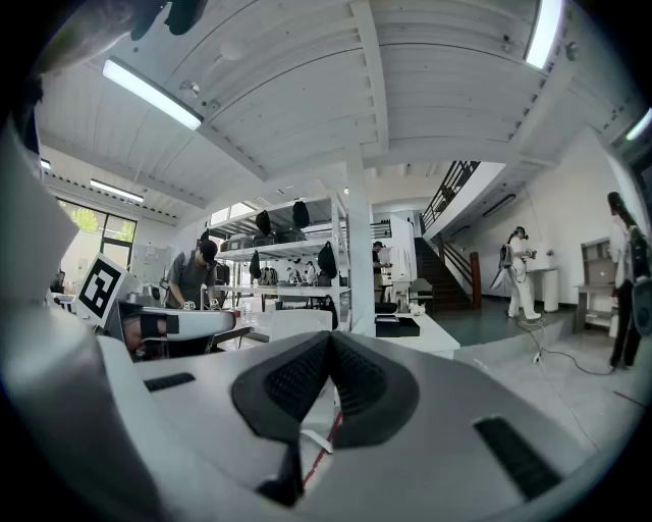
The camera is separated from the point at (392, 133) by 1541 millimetres.
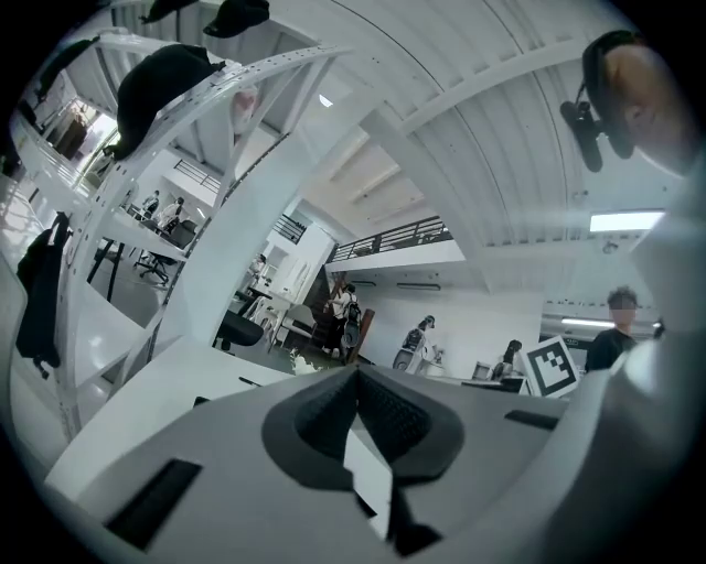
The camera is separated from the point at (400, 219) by 5499 millimetres.
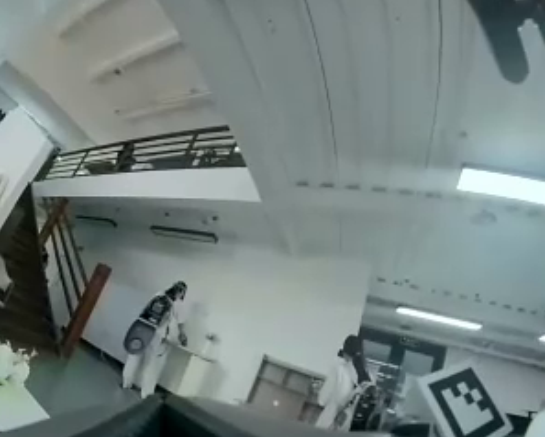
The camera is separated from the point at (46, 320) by 2517 millimetres.
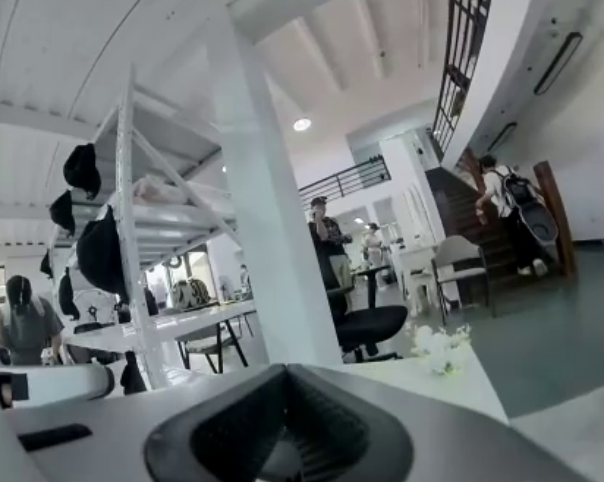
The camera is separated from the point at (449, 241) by 2095 millimetres.
